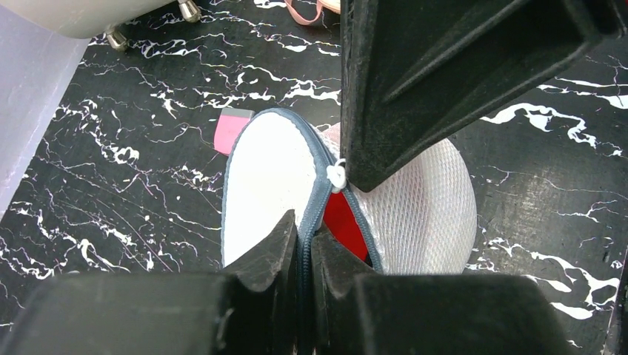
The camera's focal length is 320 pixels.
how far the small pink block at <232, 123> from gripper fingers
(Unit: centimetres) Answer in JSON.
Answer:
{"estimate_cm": 23.4}
